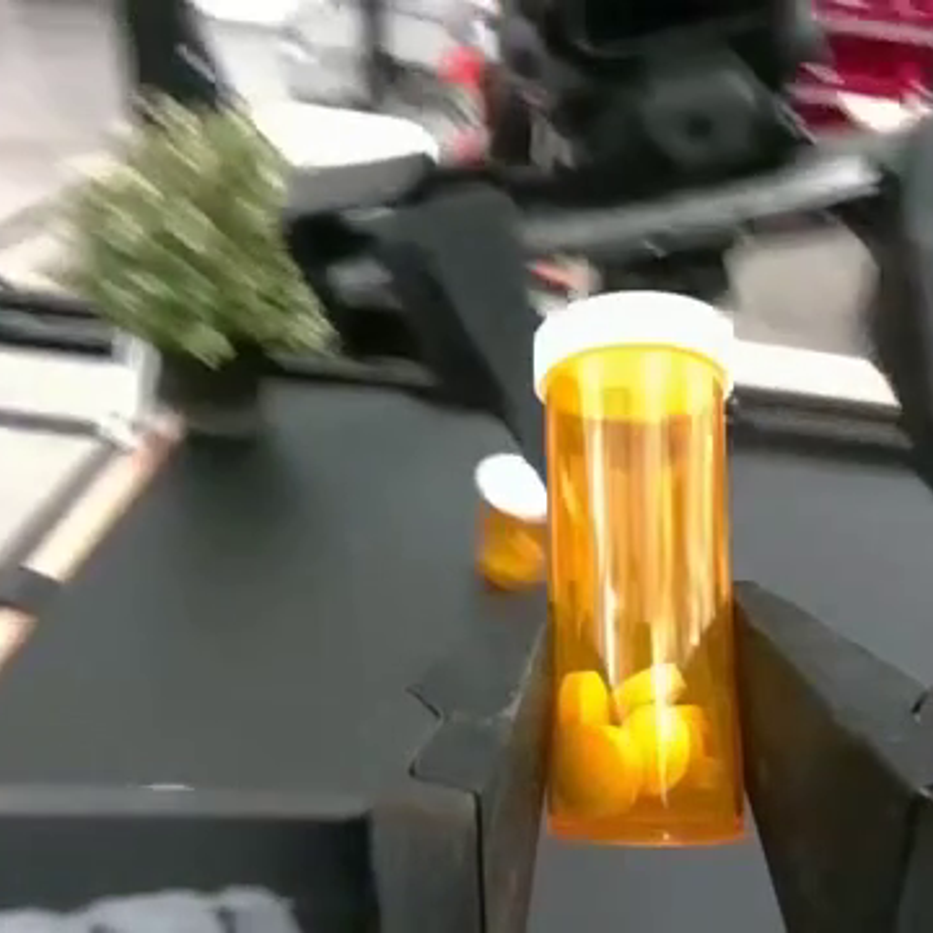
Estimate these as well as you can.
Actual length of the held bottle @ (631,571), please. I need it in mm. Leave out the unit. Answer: 64
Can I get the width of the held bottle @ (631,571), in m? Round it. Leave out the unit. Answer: 0.02
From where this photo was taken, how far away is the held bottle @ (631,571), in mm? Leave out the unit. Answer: 96
